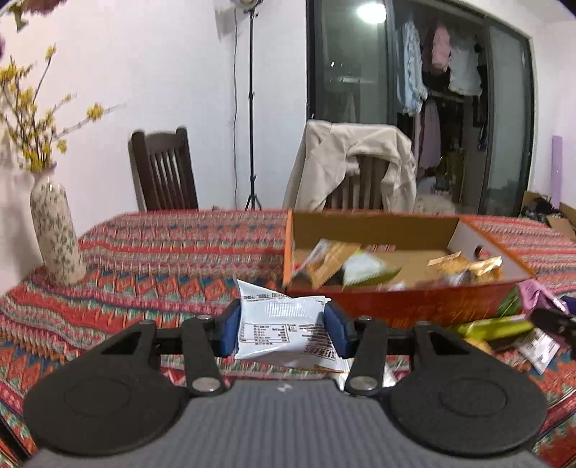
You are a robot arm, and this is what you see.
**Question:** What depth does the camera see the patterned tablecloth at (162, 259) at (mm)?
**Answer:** The patterned tablecloth at (162, 259) is at a depth of 425 mm.

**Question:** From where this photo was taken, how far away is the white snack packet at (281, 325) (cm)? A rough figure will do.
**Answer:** In this image, the depth of the white snack packet at (281, 325) is roughly 13 cm.

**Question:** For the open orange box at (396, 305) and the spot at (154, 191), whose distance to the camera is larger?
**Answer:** Of the two, the open orange box at (396, 305) and the spot at (154, 191), the farther is the spot at (154, 191).

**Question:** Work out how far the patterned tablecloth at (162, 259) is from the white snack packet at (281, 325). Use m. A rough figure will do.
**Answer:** Measured point to point, the patterned tablecloth at (162, 259) and the white snack packet at (281, 325) are 0.36 m apart.

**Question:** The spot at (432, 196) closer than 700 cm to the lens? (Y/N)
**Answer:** Y

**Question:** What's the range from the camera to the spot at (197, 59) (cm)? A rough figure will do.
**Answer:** The distance from the camera to the spot at (197, 59) is 109 cm.

